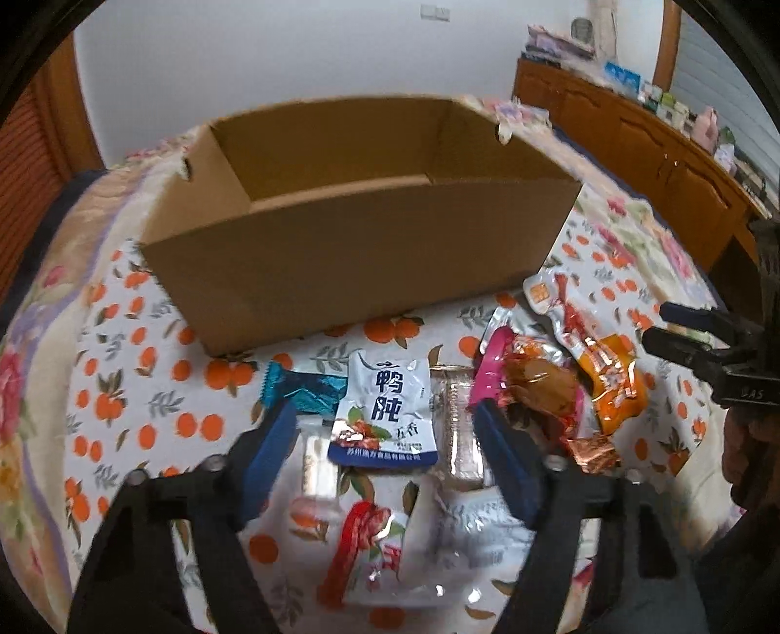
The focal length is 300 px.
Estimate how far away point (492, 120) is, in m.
0.25
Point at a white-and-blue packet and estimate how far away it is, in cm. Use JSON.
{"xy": [385, 415], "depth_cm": 18.5}
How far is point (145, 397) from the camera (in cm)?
19.0
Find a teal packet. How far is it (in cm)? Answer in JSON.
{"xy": [302, 390], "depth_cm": 19.1}
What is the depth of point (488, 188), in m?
0.16
